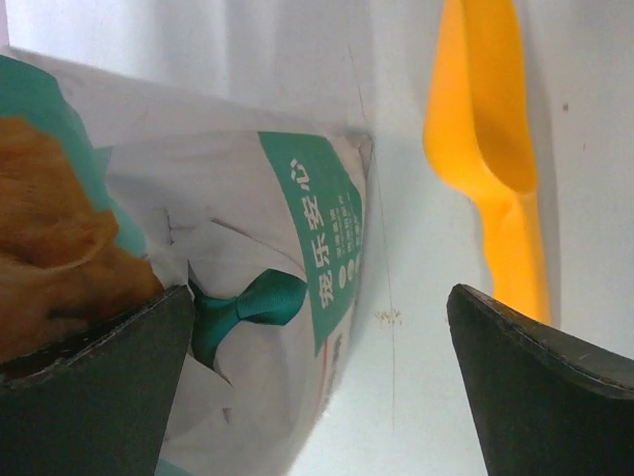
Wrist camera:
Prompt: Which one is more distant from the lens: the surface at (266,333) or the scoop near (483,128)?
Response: the scoop near (483,128)

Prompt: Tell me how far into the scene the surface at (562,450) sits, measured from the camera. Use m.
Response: Approximately 0.079 m.

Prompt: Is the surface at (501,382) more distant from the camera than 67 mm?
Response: yes

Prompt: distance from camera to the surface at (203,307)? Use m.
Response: Depth: 0.150 m.

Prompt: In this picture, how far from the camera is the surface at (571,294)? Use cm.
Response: Depth: 22.7 cm.

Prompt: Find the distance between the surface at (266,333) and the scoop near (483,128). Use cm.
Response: Looks like 13.0 cm.

